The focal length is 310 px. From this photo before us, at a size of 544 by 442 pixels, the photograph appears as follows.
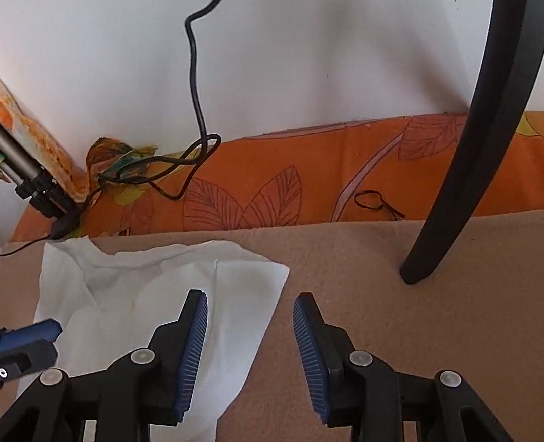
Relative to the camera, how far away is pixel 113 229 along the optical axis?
27.1cm

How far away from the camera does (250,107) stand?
231 mm

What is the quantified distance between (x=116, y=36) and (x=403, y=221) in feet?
0.77

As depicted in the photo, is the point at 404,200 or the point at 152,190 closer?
the point at 404,200

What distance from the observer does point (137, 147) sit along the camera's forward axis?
0.29 m

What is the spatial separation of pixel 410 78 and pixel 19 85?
0.36 m

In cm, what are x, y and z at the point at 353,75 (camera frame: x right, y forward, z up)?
(5.8, 19.2, 10.0)

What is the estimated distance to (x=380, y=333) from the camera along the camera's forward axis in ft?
0.44

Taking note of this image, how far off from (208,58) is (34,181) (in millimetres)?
238

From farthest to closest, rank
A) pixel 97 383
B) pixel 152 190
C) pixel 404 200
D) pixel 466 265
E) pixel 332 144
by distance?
pixel 152 190 → pixel 332 144 → pixel 404 200 → pixel 466 265 → pixel 97 383

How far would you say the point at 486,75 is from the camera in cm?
7.1

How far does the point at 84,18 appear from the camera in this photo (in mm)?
165

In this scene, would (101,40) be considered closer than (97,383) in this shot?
No

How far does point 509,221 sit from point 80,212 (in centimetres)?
38.9

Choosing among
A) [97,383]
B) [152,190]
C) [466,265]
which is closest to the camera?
[97,383]

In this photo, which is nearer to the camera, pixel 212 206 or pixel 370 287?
pixel 370 287

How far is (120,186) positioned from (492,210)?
0.33 meters

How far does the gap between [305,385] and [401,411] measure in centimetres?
8.3

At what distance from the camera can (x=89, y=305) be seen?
0.678ft

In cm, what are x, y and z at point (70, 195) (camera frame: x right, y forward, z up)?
(-22.9, 29.8, 2.9)

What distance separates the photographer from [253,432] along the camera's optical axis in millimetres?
128

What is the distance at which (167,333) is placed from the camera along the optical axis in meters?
0.09

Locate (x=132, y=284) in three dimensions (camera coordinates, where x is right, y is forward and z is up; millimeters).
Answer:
(-101, 206, -47)
